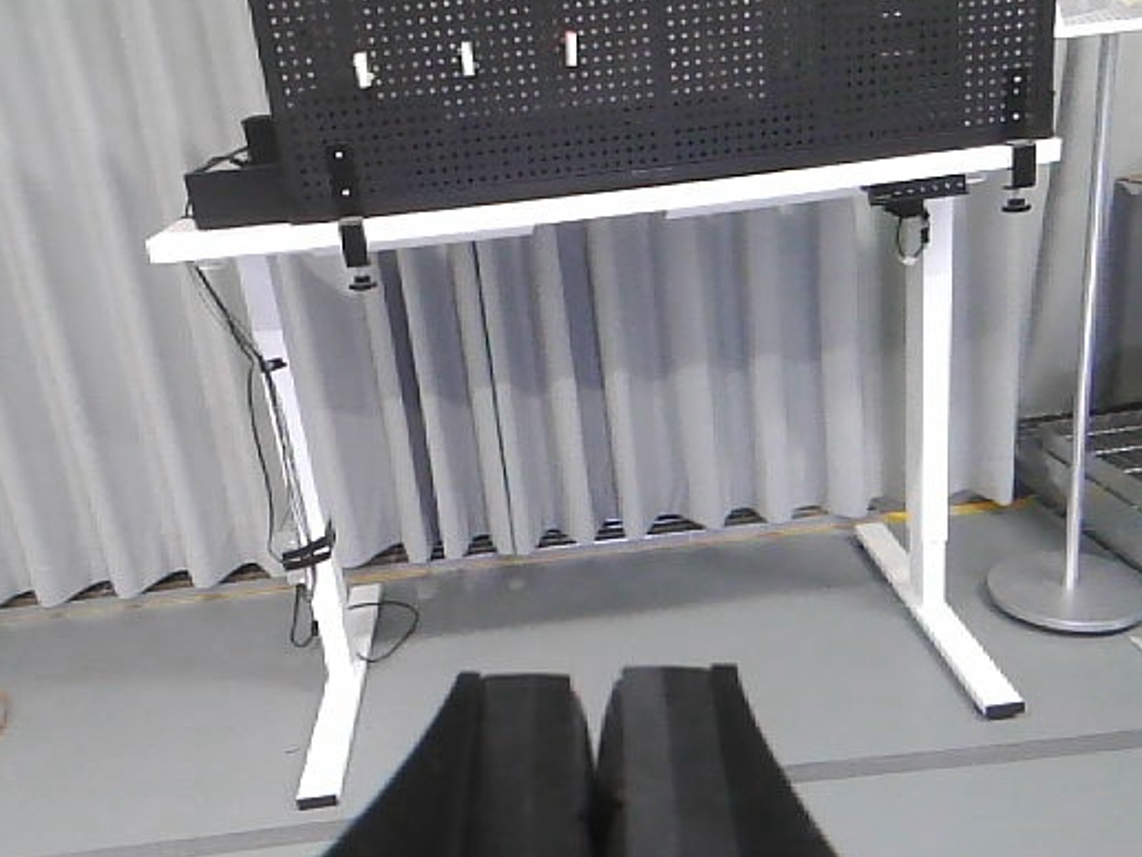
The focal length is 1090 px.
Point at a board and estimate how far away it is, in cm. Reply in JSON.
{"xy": [663, 76], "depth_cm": 136.3}
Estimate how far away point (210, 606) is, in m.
2.252
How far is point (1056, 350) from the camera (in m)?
2.420
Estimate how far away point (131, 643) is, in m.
2.132
